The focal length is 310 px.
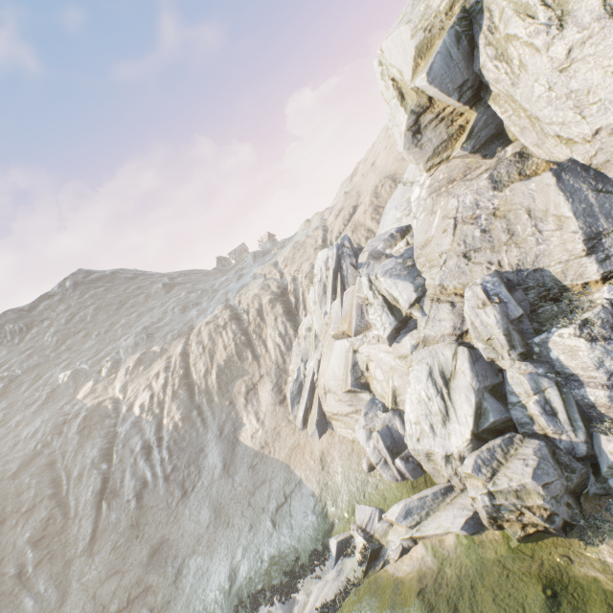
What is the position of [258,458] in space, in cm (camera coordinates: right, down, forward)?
(-420, 1319, 2662)

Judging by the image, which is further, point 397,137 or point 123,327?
point 123,327

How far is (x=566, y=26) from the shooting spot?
10.9 metres

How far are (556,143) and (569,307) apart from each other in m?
7.19

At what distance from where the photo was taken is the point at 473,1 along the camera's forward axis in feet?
45.5

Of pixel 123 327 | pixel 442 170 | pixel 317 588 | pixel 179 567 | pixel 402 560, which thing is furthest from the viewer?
pixel 123 327

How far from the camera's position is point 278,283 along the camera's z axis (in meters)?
46.4

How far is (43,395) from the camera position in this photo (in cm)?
5547

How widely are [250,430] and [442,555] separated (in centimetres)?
2040

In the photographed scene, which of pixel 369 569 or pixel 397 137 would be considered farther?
pixel 397 137

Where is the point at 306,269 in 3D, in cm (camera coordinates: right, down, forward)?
(-7, -512, 4259)

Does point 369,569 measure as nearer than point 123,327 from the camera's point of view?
Yes

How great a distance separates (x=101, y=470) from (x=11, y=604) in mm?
10704

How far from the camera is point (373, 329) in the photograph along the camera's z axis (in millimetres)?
21641

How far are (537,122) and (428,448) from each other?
15868 mm

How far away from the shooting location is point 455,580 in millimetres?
11508

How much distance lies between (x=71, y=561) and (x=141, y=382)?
22442mm

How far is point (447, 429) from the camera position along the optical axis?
48.6 ft

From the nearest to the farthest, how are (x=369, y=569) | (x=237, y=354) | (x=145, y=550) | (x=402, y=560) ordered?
(x=402, y=560) < (x=369, y=569) < (x=145, y=550) < (x=237, y=354)

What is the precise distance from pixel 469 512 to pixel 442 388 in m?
5.34

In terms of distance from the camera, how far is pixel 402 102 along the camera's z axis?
19234 millimetres

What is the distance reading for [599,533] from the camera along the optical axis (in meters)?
10.2

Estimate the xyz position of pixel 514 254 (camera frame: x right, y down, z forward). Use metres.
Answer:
(10.12, -2.53, 14.88)
